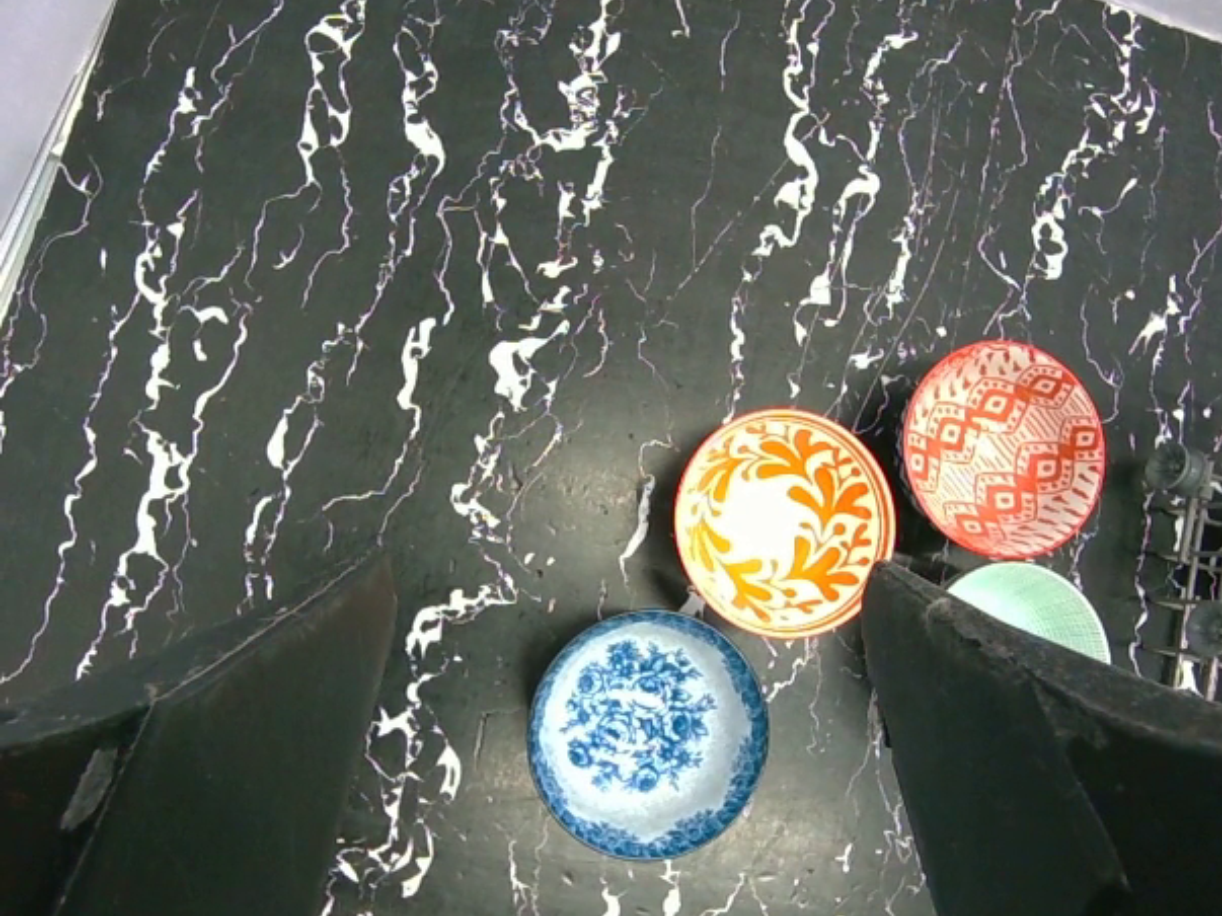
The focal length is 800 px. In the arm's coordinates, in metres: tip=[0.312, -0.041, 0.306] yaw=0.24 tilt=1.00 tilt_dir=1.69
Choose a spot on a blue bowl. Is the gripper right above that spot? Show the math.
Blue bowl: at (651, 728)
Spot straight below the gripper: (540, 567)
Offset right in the image ≈ 0.059 m
Offset up in the image ≈ -0.086 m
Image right, in the arm's axes = (cos(yaw), sin(yaw)) = (cos(0.24), sin(0.24)) = (0.971, 0.238)
Image up, in the arm's axes = (-sin(yaw), cos(yaw)) = (-0.238, 0.971)
Move = offset right * image right + offset up * image up = 0.059 * (0.971, 0.238) + (-0.086) * (-0.238, 0.971) = (0.078, -0.069) m
New position = tip + move = (0.312, -0.041) + (0.078, -0.069) = (0.390, -0.110) m
Distance to move = sqrt(0.078^2 + (-0.069)^2) = 0.104 m
Lined up (within 0.02 m)? 0.104 >= 0.02, so no
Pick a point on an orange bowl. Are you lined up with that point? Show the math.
Orange bowl: at (785, 517)
Spot straight below the gripper: (540, 567)
Offset right in the image ≈ 0.133 m
Offset up in the image ≈ 0.028 m
Image right, in the arm's axes = (cos(yaw), sin(yaw)) = (cos(0.24), sin(0.24)) = (0.971, 0.238)
Image up, in the arm's axes = (-sin(yaw), cos(yaw)) = (-0.238, 0.971)
Move = offset right * image right + offset up * image up = 0.133 * (0.971, 0.238) + 0.028 * (-0.238, 0.971) = (0.122, 0.059) m
New position = tip + move = (0.312, -0.041) + (0.122, 0.059) = (0.434, 0.018) m
Distance to move = sqrt(0.122^2 + 0.059^2) = 0.136 m
Lined up (within 0.02 m)? 0.136 >= 0.02, so no
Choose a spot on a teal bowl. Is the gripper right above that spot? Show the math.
Teal bowl: at (1016, 592)
Spot straight below the gripper: (540, 567)
Offset right in the image ≈ 0.252 m
Offset up in the image ≈ -0.013 m
Image right, in the arm's axes = (cos(yaw), sin(yaw)) = (cos(0.24), sin(0.24)) = (0.971, 0.238)
Image up, in the arm's axes = (-sin(yaw), cos(yaw)) = (-0.238, 0.971)
Move = offset right * image right + offset up * image up = 0.252 * (0.971, 0.238) + (-0.013) * (-0.238, 0.971) = (0.248, 0.047) m
New position = tip + move = (0.312, -0.041) + (0.248, 0.047) = (0.560, 0.006) m
Distance to move = sqrt(0.248^2 + 0.047^2) = 0.252 m
Lined up (within 0.02 m)? 0.252 >= 0.02, so no
